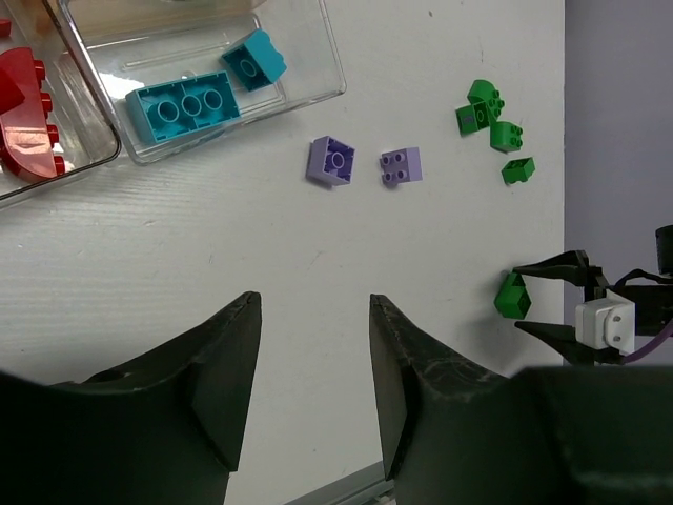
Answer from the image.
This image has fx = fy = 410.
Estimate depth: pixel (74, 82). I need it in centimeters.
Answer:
roughly 23.7 cm
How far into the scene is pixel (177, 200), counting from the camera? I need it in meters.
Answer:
roughly 0.280 m
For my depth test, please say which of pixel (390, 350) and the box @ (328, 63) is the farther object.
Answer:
the box @ (328, 63)
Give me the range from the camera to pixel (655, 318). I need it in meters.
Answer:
roughly 0.433 m
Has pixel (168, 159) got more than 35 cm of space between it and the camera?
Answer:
no
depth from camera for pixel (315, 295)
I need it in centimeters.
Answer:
roughly 35.9 cm
